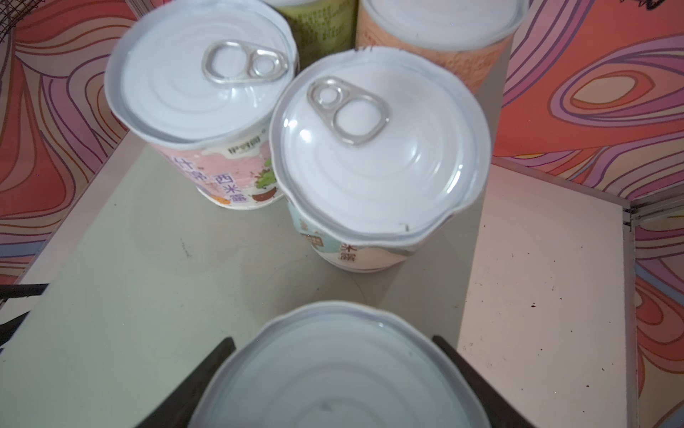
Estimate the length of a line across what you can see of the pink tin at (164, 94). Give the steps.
Real size ~ 6.7 cm
Edge pixels: (104, 87), (273, 108)
Size in the image = sqrt((273 - 104)**2 + (108 - 87)**2) = 170 px
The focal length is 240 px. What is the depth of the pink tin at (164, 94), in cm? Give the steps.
Depth = focal length * real size / size in the image = 240 * 6.7 / 170 = 9.5 cm
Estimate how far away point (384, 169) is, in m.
0.081
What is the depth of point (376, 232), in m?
0.075
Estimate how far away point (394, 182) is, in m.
0.079
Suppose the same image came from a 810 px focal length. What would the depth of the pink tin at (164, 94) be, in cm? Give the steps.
Depth = focal length * real size / size in the image = 810 * 6.7 / 170 = 31.9 cm
